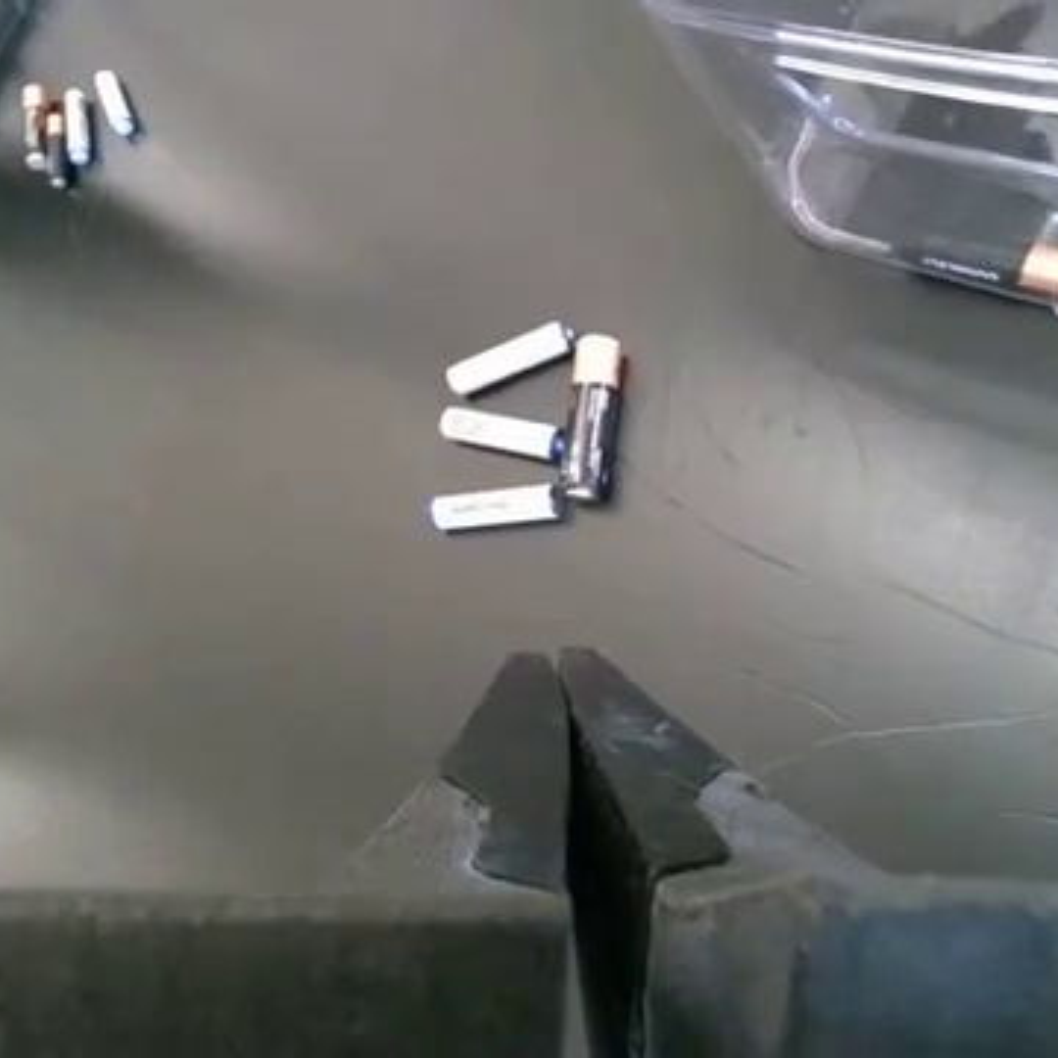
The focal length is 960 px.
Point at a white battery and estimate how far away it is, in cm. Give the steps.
Location: (542, 348)
Edges: (450, 386), (571, 333)
Apparent size = sqrt((571 - 450)**2 + (386 - 333)**2) = 132 px
Real size ~ 4.4 cm
Depth = focal length * real size / apparent size = 960 * 4.4 / 132 = 32.0 cm
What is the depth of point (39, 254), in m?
0.479
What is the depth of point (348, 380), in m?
0.351
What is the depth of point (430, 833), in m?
0.065
